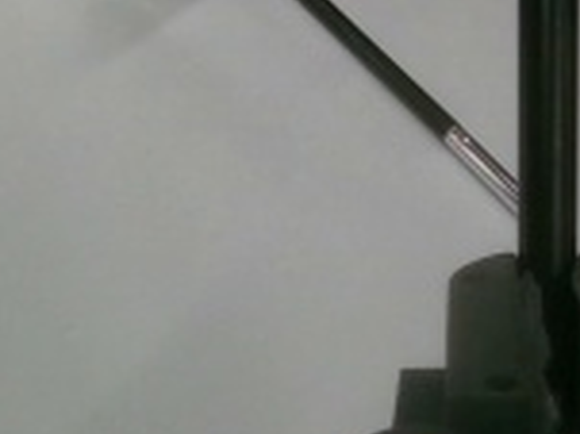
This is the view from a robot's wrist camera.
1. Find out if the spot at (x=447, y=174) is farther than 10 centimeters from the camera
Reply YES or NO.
YES
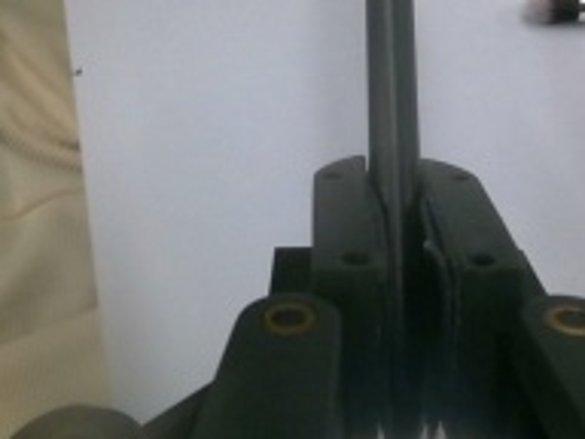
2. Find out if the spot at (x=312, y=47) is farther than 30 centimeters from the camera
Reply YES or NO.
NO
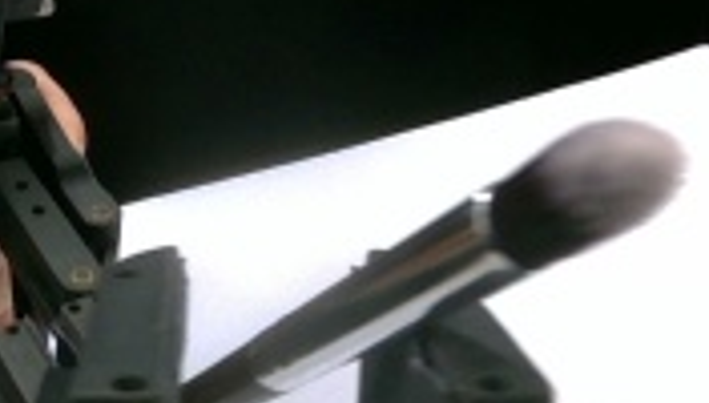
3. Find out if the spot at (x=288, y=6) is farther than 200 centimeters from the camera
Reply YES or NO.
NO
